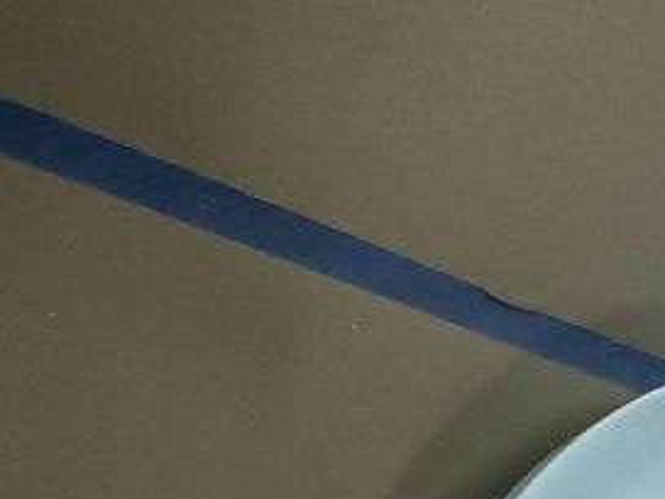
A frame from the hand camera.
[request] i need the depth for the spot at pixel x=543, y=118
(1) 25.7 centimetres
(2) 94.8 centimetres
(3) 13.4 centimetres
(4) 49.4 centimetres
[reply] 1
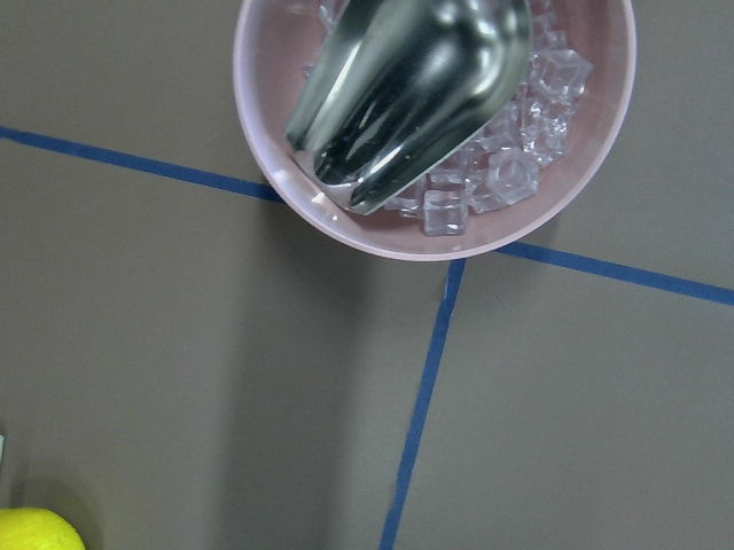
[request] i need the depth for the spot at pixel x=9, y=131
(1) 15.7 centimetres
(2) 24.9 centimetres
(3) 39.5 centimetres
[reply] 3
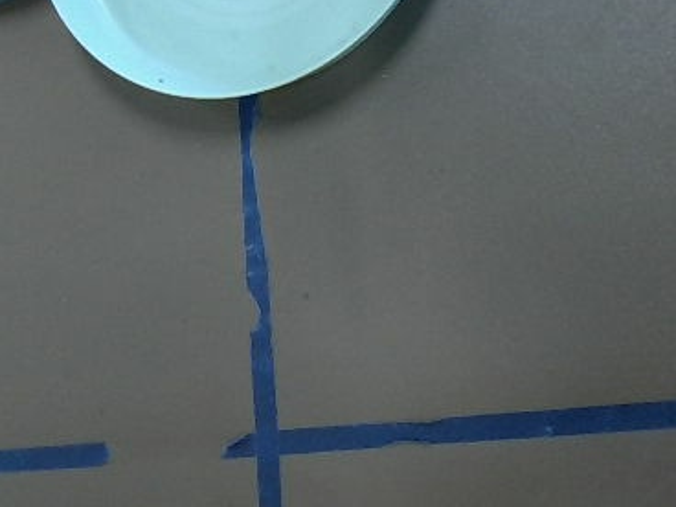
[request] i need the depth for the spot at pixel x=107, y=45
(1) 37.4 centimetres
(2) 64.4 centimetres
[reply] 1
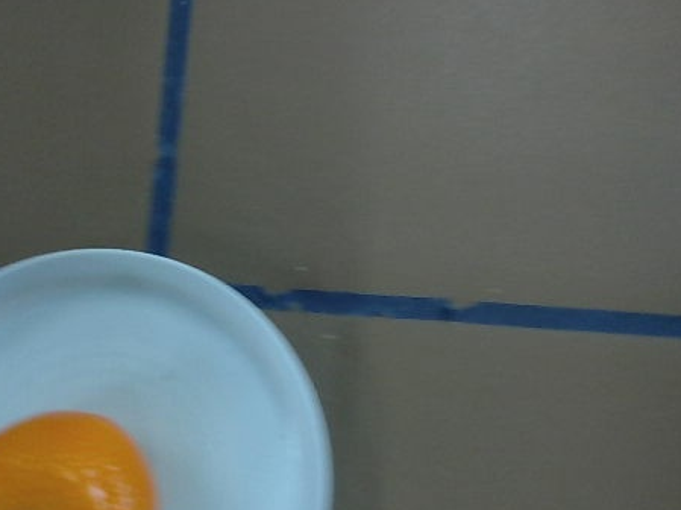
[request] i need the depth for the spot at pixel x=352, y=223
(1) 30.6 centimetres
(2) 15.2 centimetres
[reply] 1
